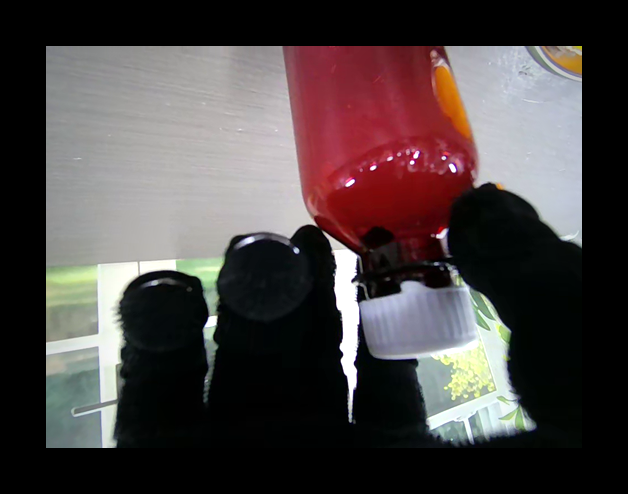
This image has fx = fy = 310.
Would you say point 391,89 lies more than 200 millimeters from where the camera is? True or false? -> false
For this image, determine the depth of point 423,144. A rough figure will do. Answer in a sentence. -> From where the picture was taken, point 423,144 is about 78 millimeters away.
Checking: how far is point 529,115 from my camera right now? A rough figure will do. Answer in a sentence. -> Along the camera's viewing axis, point 529,115 is 245 millimeters out.
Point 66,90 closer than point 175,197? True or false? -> true
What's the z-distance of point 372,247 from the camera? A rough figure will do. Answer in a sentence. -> The z-distance from the camera to point 372,247 is 88 millimeters.
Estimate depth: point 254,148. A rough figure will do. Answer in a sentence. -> Seen from the camera, point 254,148 lies at a depth of 204 millimeters.
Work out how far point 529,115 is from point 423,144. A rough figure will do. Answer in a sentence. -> The estimated distance from point 423,144 to point 529,115 is 230 millimeters.
